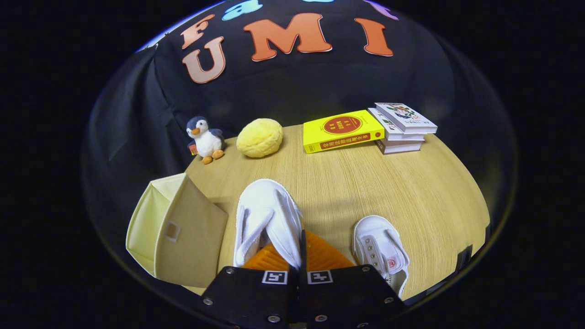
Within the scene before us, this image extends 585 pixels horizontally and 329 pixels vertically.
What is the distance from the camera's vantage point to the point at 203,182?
478 millimetres

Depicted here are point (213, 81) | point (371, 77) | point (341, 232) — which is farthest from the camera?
point (213, 81)

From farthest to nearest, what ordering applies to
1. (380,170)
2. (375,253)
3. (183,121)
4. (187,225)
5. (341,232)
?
(183,121), (380,170), (341,232), (187,225), (375,253)

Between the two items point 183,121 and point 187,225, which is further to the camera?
point 183,121

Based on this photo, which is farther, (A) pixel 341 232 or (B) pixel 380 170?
(B) pixel 380 170

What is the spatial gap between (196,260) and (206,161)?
1.586ft

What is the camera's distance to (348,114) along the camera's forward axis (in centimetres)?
51.8

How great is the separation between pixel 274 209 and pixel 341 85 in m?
0.672

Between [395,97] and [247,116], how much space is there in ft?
2.534

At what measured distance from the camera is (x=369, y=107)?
603mm

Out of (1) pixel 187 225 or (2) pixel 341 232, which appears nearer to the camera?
(1) pixel 187 225

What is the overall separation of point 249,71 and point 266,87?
13.2 cm

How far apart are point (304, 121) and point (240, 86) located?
39.1 centimetres

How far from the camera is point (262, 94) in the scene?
0.628 meters

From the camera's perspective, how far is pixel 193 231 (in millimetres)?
213

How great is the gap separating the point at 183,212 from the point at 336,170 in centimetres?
37.7

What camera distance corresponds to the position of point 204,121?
0.501 m

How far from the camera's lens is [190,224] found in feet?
0.699

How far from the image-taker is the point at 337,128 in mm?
465

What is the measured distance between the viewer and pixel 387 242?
0.620ft

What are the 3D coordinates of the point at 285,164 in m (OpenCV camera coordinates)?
(-0.037, -0.023, 0.457)

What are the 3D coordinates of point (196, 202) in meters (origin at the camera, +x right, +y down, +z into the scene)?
(-0.206, 0.074, 0.247)

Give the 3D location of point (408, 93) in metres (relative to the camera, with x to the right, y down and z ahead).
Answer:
(0.543, -0.437, 0.488)
